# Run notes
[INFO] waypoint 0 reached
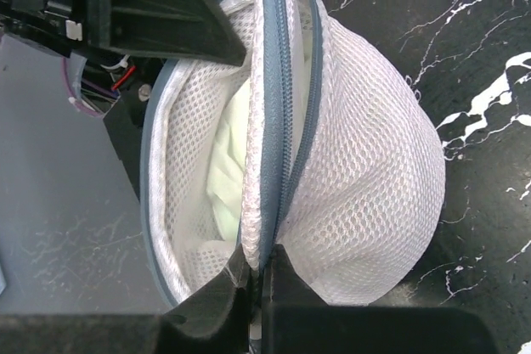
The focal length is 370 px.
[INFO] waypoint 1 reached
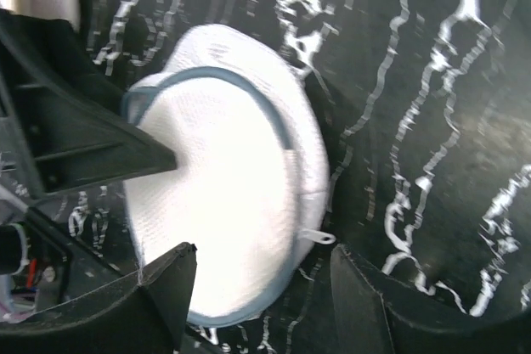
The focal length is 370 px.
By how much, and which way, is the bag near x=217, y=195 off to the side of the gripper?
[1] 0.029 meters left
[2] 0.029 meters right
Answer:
1
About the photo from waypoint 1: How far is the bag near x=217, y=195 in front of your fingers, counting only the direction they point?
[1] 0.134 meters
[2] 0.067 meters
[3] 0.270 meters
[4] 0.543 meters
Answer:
2
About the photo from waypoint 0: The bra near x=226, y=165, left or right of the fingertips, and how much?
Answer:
0.019 meters left
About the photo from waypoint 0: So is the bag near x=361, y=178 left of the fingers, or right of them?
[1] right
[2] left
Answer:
1
